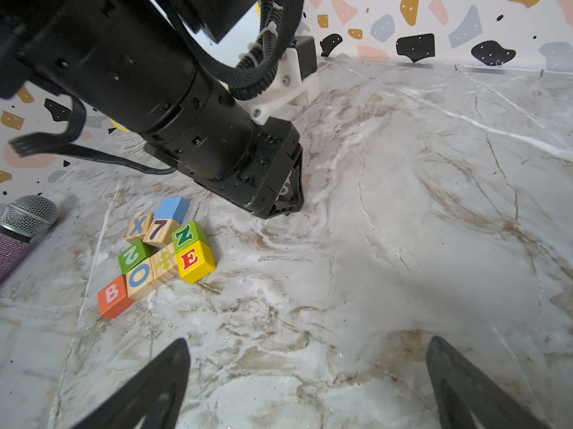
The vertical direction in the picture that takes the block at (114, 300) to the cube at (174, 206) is up.
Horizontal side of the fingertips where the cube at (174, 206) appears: left
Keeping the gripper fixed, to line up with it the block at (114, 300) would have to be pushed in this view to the right.
